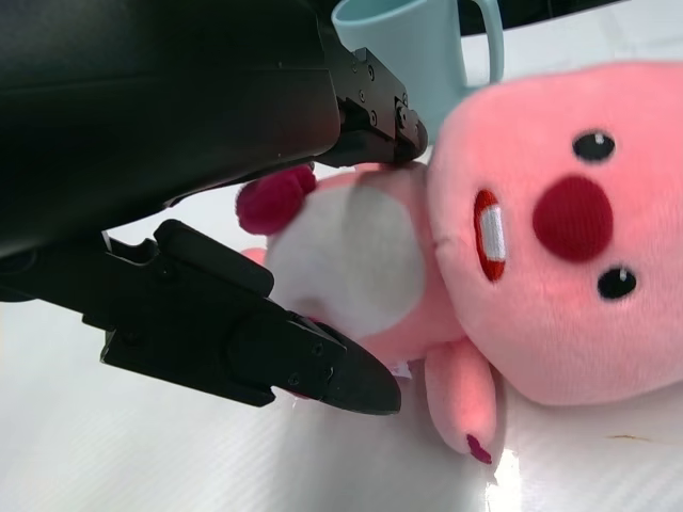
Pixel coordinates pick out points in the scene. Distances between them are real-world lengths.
I'm wondering how far the spot at [90, 299] is from the spot at [557, 299]. Roughly 108 mm.
Estimate depth: the spot at [557, 299]. Roughly 112 mm.
From the camera's viewpoint, is the spot at [464, 456] closer in than the spot at [575, 29]? Answer yes or no. Yes.
How far does the camera sit from the spot at [560, 382]? Roughly 120 mm.
Please tell me the depth of the spot at [90, 299] as seen from the camera. Roughly 73 mm.
Going by depth from the camera, is the spot at [170, 129] the nearer one relative to the spot at [423, 53]? Answer yes or no. Yes.
Straight-line distance, the spot at [560, 382] to the spot at [575, 29]? Roughly 339 mm.
